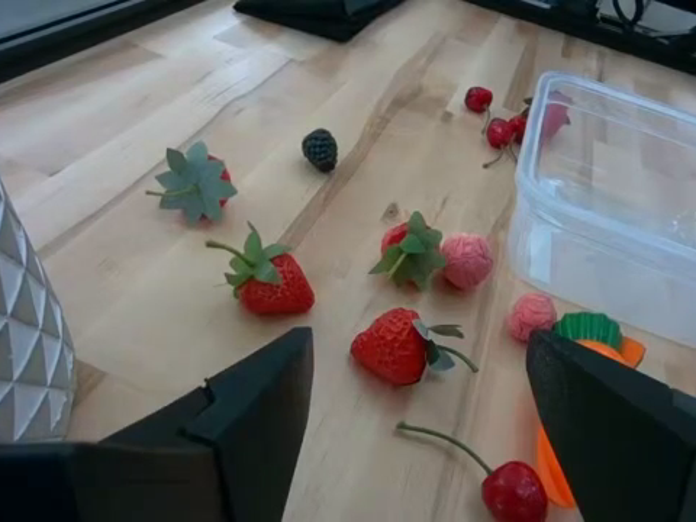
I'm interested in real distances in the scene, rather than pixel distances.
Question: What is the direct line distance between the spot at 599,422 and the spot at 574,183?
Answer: 314 mm

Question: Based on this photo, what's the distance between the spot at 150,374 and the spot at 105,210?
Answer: 110 mm

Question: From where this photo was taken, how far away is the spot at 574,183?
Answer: 346 mm

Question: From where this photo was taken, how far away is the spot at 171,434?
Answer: 61 mm

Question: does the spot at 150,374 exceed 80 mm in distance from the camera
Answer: Yes

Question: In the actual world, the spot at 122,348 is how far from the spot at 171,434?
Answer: 167 mm

